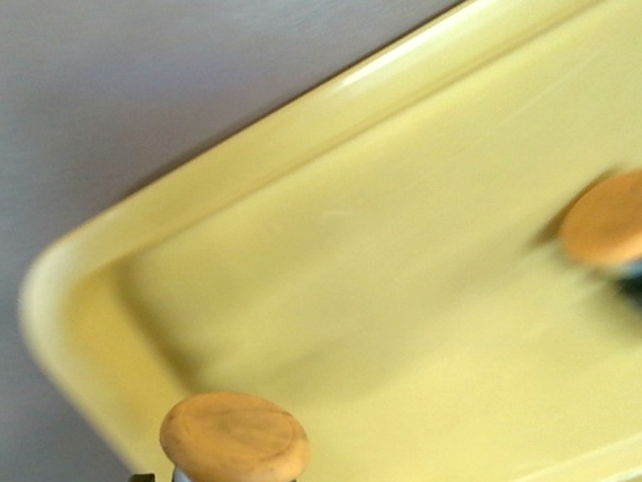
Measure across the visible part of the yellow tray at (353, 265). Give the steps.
Real size ≈ 23.2 cm
Edges: (22, 299), (621, 299)
Apparent size = 621 − 22 = 599 px
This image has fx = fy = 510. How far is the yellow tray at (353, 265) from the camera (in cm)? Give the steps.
Distance = focal length × real size / apparent size = 510 × 23.2 / 599 = 19.8 cm
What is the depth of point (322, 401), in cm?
22.5
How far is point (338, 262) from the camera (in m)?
0.195
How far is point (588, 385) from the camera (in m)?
0.226
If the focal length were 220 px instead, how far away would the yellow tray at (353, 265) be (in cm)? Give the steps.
Distance = focal length × real size / apparent size = 220 × 23.2 / 599 = 8.5 cm
